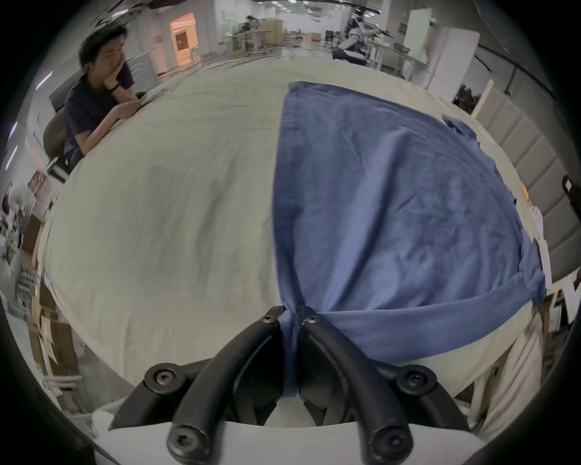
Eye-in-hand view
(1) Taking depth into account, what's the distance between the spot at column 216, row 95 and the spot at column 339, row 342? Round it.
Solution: 38 cm
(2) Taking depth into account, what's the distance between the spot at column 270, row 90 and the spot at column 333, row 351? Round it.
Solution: 36 cm
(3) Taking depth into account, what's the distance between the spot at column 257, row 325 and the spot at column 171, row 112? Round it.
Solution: 36 cm
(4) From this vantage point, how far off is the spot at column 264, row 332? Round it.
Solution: 8 cm
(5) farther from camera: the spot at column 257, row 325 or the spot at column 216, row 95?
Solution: the spot at column 216, row 95
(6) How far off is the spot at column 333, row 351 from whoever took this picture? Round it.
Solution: 6 cm
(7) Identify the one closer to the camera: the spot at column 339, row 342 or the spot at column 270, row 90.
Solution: the spot at column 339, row 342
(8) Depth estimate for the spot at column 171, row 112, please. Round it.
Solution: 21 cm
